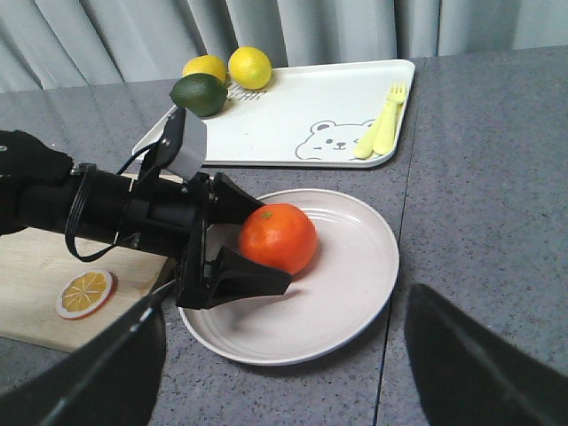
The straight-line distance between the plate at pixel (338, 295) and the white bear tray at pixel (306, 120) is 31 centimetres.
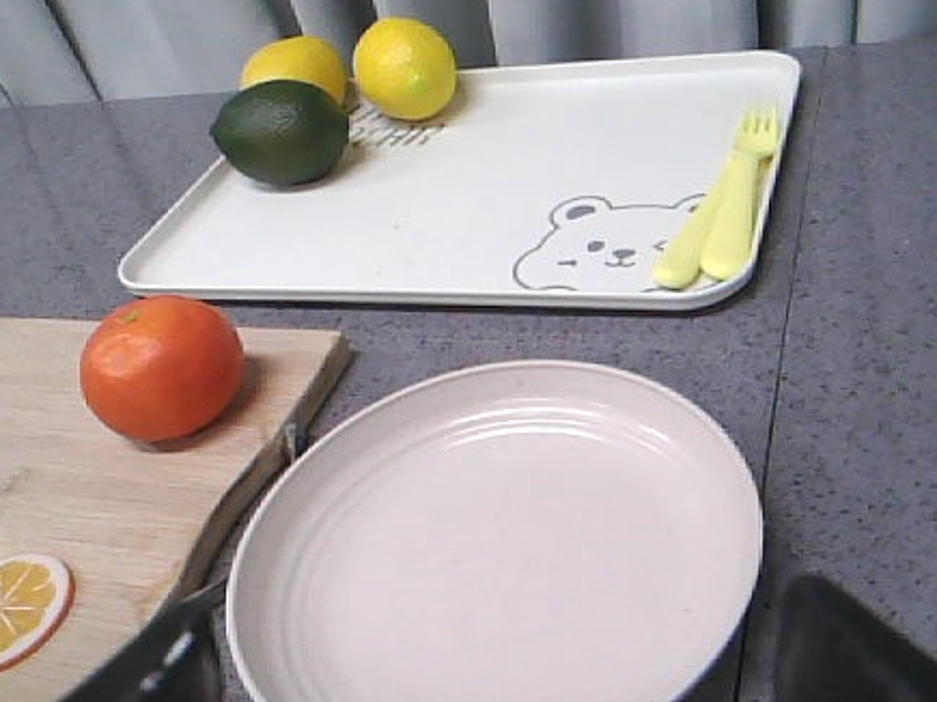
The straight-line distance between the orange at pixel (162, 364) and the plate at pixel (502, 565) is 17 centimetres.
